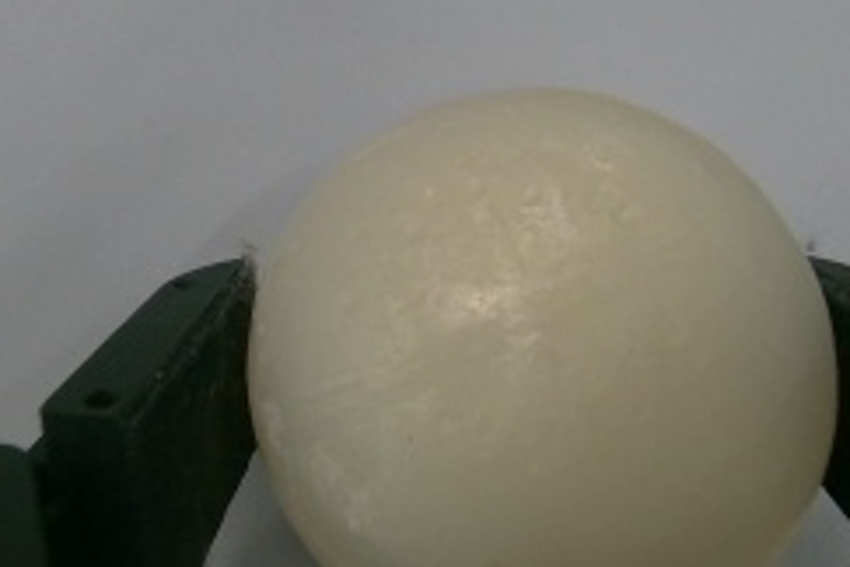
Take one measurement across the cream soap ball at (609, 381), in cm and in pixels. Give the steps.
True size ≈ 5.9 cm
Opposite edges: (250, 381), (834, 381)
Apparent size = 834 - 250 = 584 px
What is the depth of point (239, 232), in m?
0.122
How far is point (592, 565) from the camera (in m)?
0.066
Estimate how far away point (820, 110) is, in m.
0.131
